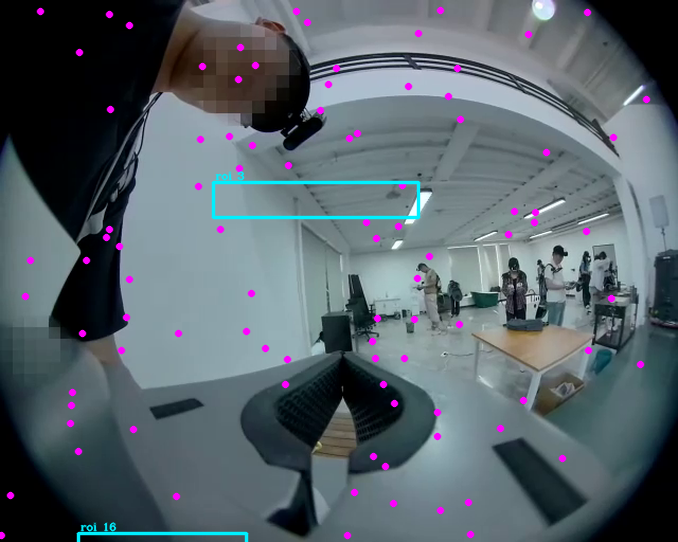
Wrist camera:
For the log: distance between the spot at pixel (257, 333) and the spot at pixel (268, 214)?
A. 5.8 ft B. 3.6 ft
B
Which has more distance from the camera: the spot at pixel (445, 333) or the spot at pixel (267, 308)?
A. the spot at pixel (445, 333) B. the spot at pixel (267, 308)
A
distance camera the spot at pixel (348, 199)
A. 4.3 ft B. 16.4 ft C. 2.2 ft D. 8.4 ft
D
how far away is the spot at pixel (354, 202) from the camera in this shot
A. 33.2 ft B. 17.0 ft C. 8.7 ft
C
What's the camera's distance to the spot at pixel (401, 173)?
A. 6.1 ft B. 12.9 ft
A
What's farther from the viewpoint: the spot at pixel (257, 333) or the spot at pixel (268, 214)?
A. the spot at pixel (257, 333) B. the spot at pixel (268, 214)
B
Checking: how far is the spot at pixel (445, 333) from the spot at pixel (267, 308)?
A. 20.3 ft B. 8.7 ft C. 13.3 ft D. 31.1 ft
C
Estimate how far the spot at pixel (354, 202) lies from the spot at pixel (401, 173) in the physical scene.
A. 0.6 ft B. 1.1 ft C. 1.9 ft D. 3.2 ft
D
